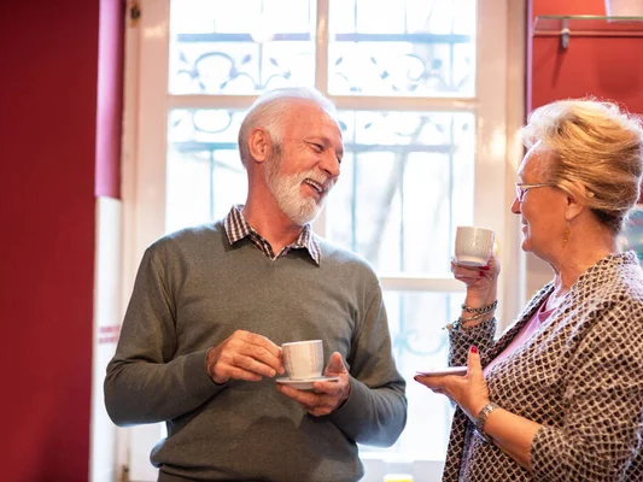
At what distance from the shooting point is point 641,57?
2.81 meters

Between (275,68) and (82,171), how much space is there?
72cm

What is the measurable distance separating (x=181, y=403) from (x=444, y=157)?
137 cm

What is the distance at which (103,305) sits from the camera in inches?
114

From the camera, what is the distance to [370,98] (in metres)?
3.04

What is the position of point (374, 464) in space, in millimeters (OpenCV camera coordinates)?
(169, 714, 2980)

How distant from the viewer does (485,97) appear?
3.00 metres

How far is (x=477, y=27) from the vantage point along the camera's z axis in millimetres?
3028

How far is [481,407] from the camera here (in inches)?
69.4

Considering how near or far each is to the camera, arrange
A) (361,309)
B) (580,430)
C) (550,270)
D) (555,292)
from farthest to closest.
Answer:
(550,270) → (361,309) → (555,292) → (580,430)

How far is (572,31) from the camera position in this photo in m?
2.81

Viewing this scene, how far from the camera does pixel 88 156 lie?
2889 mm

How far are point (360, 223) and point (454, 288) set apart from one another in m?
0.37

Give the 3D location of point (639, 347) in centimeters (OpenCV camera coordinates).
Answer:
(55, 18, 161)

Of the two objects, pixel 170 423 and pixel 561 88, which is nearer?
pixel 170 423

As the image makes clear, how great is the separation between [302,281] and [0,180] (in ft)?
3.90

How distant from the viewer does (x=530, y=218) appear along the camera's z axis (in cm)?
189

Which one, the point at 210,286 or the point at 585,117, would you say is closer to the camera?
the point at 585,117

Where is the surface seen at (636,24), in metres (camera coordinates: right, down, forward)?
(0.93, -0.64, 2.75)

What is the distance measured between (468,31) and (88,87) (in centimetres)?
123

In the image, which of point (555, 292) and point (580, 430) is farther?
point (555, 292)

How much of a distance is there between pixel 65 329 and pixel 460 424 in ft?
4.45

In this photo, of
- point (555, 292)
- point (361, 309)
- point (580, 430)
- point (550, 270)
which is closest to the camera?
point (580, 430)
